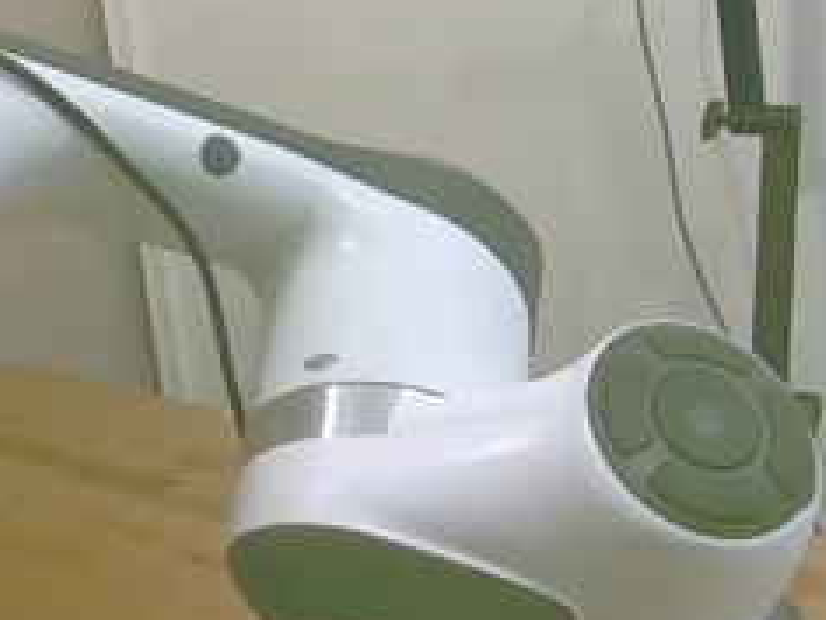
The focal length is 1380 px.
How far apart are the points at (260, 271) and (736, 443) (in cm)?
17.6
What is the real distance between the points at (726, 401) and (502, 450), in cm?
6.4
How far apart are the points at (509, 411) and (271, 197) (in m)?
0.113
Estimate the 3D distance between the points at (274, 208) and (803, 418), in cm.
17.7
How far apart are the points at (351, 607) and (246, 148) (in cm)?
15.2
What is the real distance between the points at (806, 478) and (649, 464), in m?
0.047
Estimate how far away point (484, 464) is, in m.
0.398
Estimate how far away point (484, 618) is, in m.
0.402
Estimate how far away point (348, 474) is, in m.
0.412
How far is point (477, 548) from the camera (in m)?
0.401
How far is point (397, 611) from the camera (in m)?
0.402
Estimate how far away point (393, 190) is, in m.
0.475
